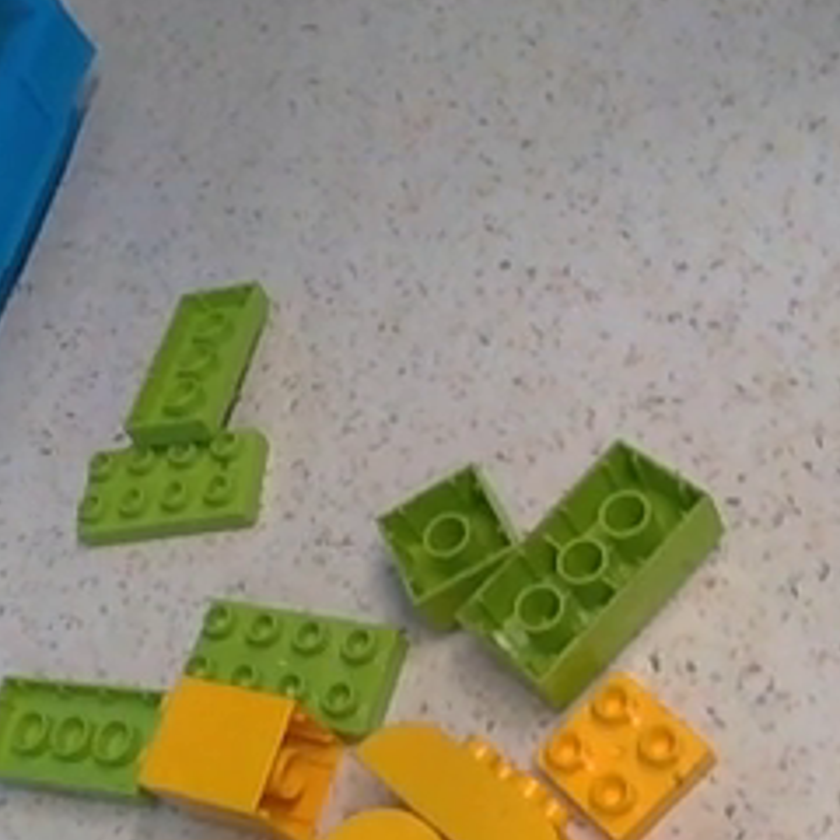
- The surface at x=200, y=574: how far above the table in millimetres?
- Relative to the table, the height of the surface at x=200, y=574 is 0 millimetres.
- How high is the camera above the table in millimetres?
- The lens's height over the table is 319 millimetres.
